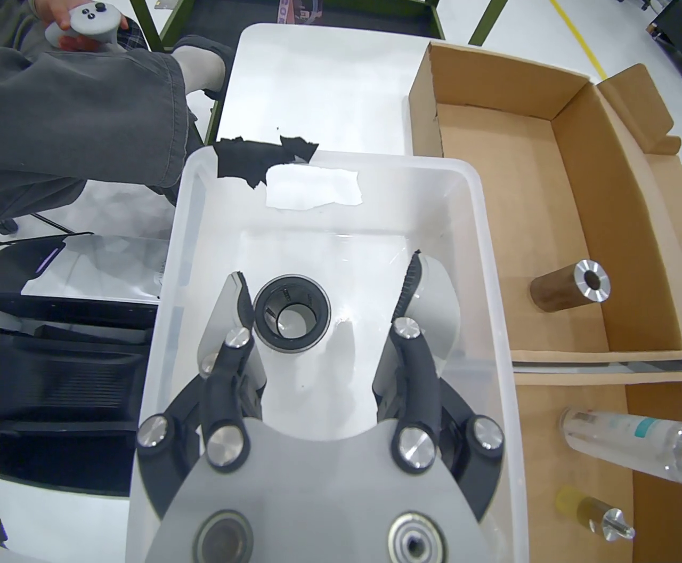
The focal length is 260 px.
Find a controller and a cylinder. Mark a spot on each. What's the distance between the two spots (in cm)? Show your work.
Controller: pixel (80, 25), depth: about 29.5 cm
Cylinder: pixel (570, 286), depth: about 20.8 cm
Difference in the image plane: about 65.3 cm
Depth difference = 29.5 - 20.8 = 8.7 cm
Straight-line distance = sqrt(difference in the image plane^2 + depth difference^2) = sqrt(65.3^2 + 8.7^2) = 65.9 cm
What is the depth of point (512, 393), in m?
0.133
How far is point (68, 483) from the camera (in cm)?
36.1
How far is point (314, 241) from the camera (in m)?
0.255
